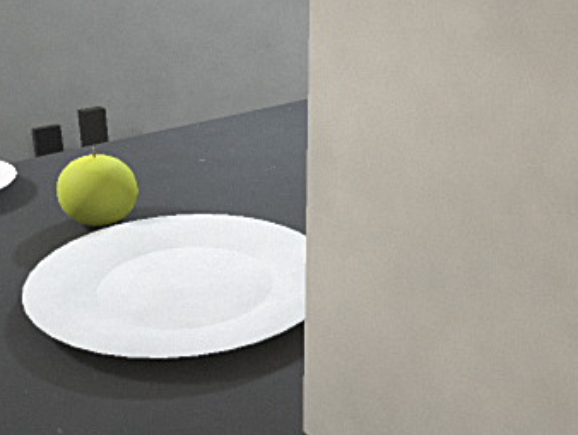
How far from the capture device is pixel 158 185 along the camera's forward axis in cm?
86.1

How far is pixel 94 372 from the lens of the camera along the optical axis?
0.519 meters

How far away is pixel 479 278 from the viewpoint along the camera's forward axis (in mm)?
304

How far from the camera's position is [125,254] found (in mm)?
677

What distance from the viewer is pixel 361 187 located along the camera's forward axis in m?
0.351

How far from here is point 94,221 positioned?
0.729 m

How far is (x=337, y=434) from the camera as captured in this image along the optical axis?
0.424 m
